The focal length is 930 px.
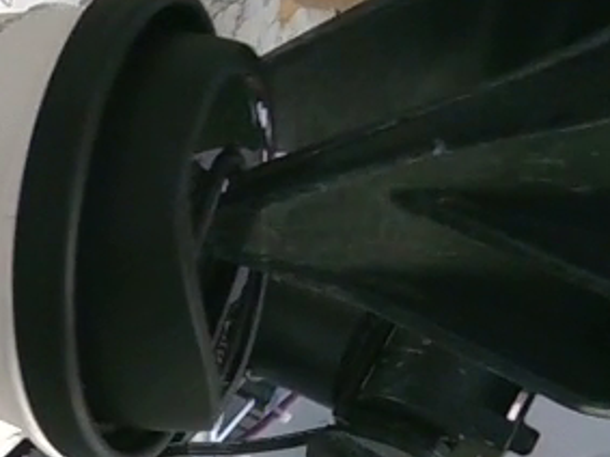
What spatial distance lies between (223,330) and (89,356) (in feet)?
0.145

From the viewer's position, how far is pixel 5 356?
13.6cm

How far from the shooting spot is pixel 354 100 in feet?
0.659

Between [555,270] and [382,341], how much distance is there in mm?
299

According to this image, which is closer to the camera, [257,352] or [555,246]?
[555,246]

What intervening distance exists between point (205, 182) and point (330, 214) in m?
0.023

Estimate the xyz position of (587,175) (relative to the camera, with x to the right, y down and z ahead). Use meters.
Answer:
(0.044, -0.008, 0.165)

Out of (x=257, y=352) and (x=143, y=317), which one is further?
(x=257, y=352)

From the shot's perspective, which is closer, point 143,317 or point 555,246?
point 143,317

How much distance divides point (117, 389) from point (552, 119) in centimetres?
7.8

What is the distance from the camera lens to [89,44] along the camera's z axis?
0.142 meters

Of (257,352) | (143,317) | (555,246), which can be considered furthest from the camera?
(257,352)

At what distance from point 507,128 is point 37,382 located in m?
0.082

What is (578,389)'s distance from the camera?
17.5 cm

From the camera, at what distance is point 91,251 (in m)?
0.138

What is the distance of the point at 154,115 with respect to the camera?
143mm

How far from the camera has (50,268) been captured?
0.431 feet

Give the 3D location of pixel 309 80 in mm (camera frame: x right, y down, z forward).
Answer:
(0, -30, 197)

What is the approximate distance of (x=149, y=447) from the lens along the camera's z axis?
16.1 centimetres

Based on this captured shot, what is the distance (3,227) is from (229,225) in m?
0.049

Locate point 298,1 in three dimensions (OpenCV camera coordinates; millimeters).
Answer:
(-5, -81, 352)

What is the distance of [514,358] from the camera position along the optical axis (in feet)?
0.583

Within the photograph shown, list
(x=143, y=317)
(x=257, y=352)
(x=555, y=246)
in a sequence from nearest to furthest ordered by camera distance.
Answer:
1. (x=143, y=317)
2. (x=555, y=246)
3. (x=257, y=352)
